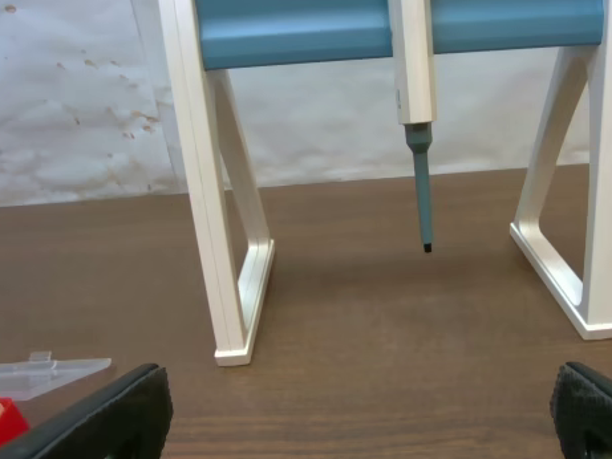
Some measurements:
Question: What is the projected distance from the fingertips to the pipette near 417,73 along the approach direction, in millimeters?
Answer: 199

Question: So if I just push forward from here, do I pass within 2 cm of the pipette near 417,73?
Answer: nope

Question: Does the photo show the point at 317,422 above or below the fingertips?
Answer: below

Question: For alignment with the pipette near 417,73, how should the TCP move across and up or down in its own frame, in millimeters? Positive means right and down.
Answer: 30, -37

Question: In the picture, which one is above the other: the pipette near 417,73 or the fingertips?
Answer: the pipette near 417,73

